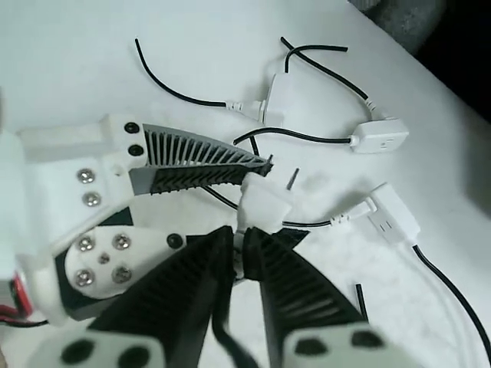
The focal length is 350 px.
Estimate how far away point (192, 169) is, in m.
0.154
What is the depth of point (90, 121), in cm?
30.9
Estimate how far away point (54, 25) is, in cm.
35.0
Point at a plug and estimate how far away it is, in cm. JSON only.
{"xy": [380, 136], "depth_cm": 33.1}
